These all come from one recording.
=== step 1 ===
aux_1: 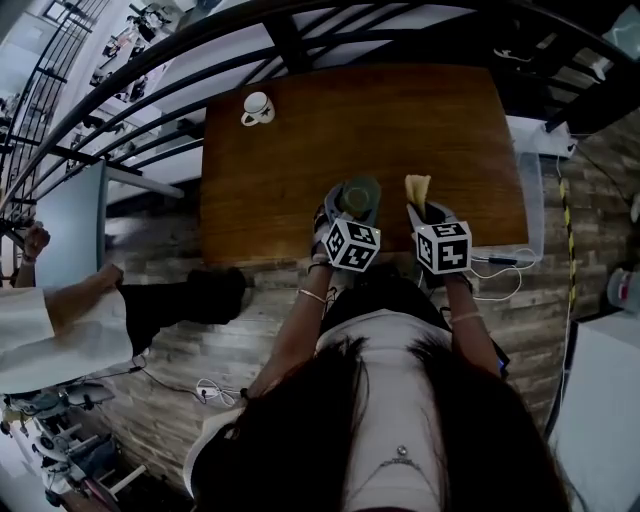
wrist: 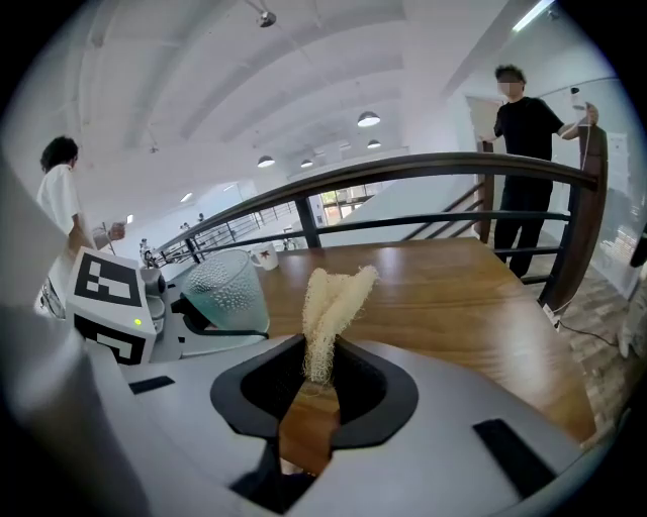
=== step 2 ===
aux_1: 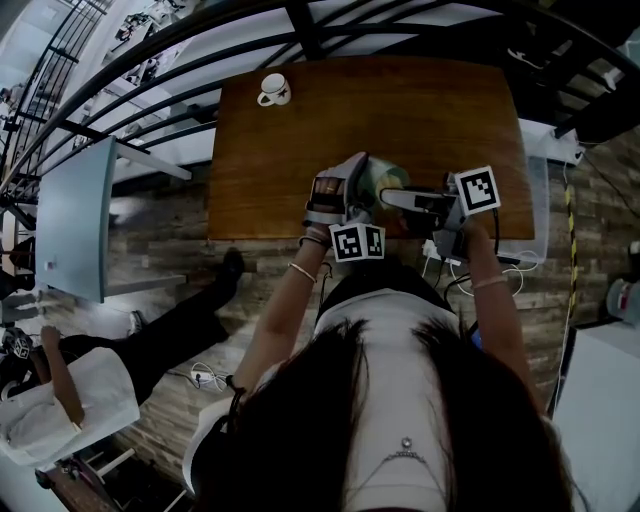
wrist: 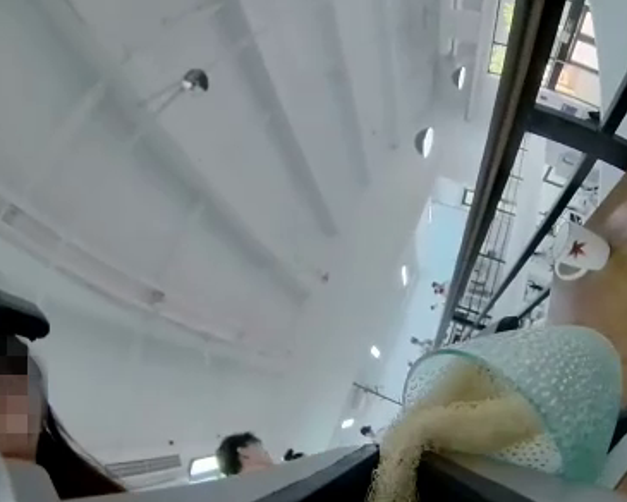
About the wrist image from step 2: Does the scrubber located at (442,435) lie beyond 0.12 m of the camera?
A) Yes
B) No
B) No
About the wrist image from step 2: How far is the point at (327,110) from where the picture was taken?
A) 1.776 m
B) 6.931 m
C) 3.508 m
C) 3.508 m
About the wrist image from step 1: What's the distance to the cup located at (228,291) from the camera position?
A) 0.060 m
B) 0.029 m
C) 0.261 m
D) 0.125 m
D) 0.125 m
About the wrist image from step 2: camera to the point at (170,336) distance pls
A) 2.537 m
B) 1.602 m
A) 2.537 m
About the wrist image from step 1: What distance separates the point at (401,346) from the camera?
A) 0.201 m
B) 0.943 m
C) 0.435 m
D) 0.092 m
A) 0.201 m
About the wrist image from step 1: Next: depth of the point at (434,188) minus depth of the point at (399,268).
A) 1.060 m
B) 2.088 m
A) 1.060 m
